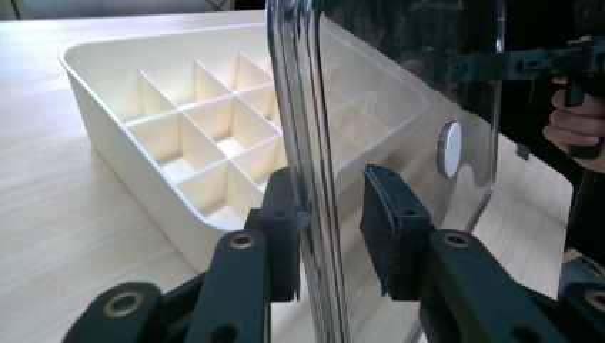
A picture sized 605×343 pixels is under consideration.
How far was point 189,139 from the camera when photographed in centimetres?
25.9

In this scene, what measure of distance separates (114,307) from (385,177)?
0.08m

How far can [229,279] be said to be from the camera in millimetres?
58

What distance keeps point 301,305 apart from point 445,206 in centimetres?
13.5

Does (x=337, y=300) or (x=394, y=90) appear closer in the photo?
(x=337, y=300)

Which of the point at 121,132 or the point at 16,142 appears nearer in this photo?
the point at 121,132

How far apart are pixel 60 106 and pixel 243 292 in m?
0.32

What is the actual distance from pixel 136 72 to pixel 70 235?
143mm

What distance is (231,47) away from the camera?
334 millimetres

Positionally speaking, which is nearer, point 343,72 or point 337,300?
point 337,300

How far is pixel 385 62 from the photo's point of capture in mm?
161

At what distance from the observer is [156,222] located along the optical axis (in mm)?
226

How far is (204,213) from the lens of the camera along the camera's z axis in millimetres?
246

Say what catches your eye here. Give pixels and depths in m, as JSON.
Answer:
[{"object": "lid", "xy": [400, 73], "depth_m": 0.175}, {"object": "tray", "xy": [107, 93], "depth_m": 0.261}]

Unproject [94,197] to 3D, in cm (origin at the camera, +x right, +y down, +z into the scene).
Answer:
(-15.6, 2.0, 23.0)

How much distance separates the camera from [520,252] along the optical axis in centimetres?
33.6

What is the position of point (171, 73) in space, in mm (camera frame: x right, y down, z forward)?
(-125, -94, 296)

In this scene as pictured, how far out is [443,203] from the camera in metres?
0.24
